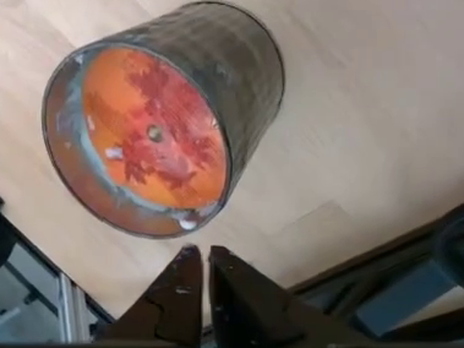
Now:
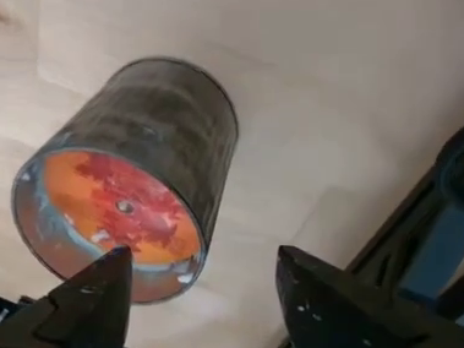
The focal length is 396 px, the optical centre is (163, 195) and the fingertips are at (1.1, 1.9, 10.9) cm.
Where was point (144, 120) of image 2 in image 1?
[220, 58]
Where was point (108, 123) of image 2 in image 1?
[186, 43]
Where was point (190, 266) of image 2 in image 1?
[190, 217]
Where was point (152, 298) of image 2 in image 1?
[138, 231]
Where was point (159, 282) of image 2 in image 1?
[150, 220]
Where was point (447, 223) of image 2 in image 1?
[421, 275]
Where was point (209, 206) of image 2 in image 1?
[239, 169]
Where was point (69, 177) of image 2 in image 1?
[114, 80]
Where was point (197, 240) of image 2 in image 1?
[216, 197]
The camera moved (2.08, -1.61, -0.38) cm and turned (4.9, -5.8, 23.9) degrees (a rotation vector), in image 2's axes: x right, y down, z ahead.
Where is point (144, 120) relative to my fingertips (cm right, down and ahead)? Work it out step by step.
In image 1: (220, 58)
Lens distortion: small
Without the rotation = (220, 58) rotated by (-4.9, 5.8, -23.9) degrees = (205, 73)
Shift in x = 205 - 144 = 61 px
Pixels from centre = 205 - 163 = 42 px
Depth = (focal length * move right - pixels from centre * move ahead) / shift = (396 * 2.08 - 42 * (-0.38)) / 61 = (823.68 - (-15.96)) / 61 = 839.64 / 61 = 13.8 cm
Right of the camera = (x - centre x) * depth / focal length = (144 - 163) * 13.8 / 396 = -0.7 cm
Down from the camera = (y - centre y) * depth / focal length = (120 - 195) * 13.8 / 396 = -2.6 cm
From the fingertips = (right, down, depth) - fingertips = (-0.7, -2.6, 13.8) - (1.1, 1.9, 10.9) = (-1.8, -4.5, 2.9) cm
Between the fingers? no
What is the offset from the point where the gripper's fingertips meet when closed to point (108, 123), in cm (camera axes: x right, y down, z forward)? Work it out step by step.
In image 1: (186, 43)
Lens distortion: small
Without the rotation = (186, 43) rotated by (-4.9, 5.8, -23.9) degrees = (169, 75)
Shift in x = 169 - 108 = 61 px
Pixels from centre = 169 - 163 = 6 px
Depth = (focal length * move right - pixels from centre * move ahead) / shift = (396 * 2.08 - 6 * (-0.38)) / 61 = (823.68 - (-2.28)) / 61 = 825.96 / 61 = 13.5 cm
Right of the camera = (x - centre x) * depth / focal length = (108 - 163) * 13.5 / 396 = -1.9 cm
Down from the camera = (y - centre y) * depth / focal length = (123 - 195) * 13.5 / 396 = -2.5 cm
From the fingertips = (right, down, depth) - fingertips = (-1.9, -2.5, 13.5) - (1.1, 1.9, 10.9) = (-3.0, -4.4, 2.6) cm
Between the fingers? no
